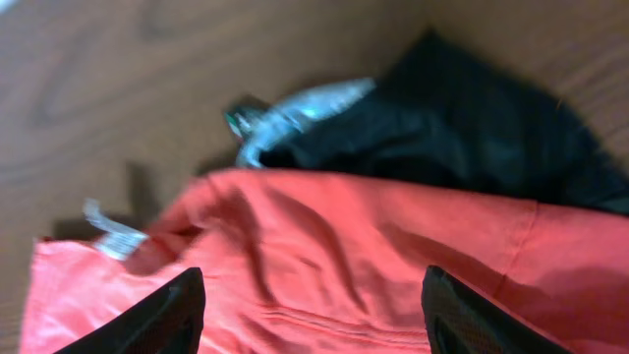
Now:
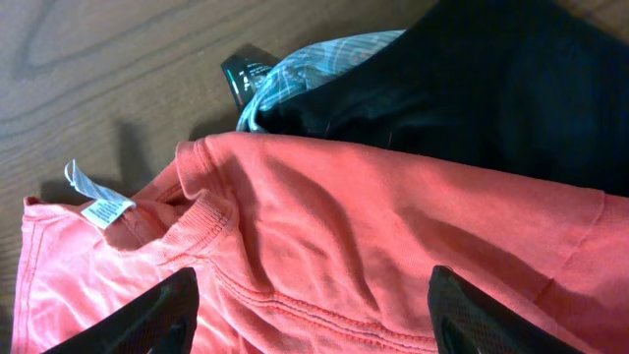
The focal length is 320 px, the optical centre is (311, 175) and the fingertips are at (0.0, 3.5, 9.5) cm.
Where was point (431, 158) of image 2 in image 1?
[402, 181]
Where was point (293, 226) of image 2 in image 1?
[292, 246]
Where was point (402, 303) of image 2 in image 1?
[387, 305]
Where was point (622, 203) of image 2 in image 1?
[550, 209]
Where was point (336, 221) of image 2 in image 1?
[328, 239]
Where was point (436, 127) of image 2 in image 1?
[405, 157]
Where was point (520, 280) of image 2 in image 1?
[480, 278]
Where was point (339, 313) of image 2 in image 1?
[335, 318]
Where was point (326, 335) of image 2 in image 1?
[325, 339]
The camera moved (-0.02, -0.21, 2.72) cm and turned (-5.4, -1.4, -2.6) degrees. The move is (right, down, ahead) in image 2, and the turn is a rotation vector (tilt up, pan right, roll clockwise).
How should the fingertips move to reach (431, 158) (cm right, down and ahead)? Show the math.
Same point in image 1: (402, 181)
Lens distortion: small
Corrected for the turn = (402, 181) rotated by (5.4, 1.4, 2.6) degrees = (411, 155)
Parallax in x = 411 - 431 = -20 px
Pixels from centre = 411 - 311 = 100 px
Depth = (focal length · move right - pixels from centre · move ahead) / parallax = (320 · (-0.02) - 100 · 2.72) / (-20) = (-6.4 - 272) / (-20) = -278.4 / (-20) = 13.9 cm
Right of the camera = (x - centre x) · depth / focal length = (431 - 311) · 13.9 / 320 = 5.2 cm
Down from the camera = (y - centre y) · depth / focal length = (158 - 175) · 13.9 / 320 = -0.7 cm
Offset = (right, down, depth) - fingertips = (5.2, -0.7, 13.9) - (0.0, 3.5, 9.5) = (5.2, -4.2, 4.4) cm
Between the fingers? no
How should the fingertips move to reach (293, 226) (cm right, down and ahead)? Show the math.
Same point in image 1: (292, 246)
Lens distortion: small
Corrected for the turn = (292, 246) rotated by (5.4, 1.4, 2.6) degrees = (298, 214)
Parallax in y = 214 - 226 = -12 px
Pixels from centre = 214 - 175 = 39 px
Depth = (focal length · move down - pixels from centre · move ahead) / parallax = (320 · (-0.21) - 39 · 2.72) / (-12) = (-67.2 - 106.08) / (-12) = -173.28 / (-12) = 14.4 cm
Right of the camera = (x - centre x) · depth / focal length = (293 - 311) · 14.4 / 320 = -0.8 cm
Down from the camera = (y - centre y) · depth / focal length = (226 - 175) · 14.4 / 320 = 2.3 cm
Offset = (right, down, depth) - fingertips = (-0.8, 2.3, 14.4) - (0.0, 3.5, 9.5) = (-0.8, -1.2, 4.9) cm
Between the fingers? no
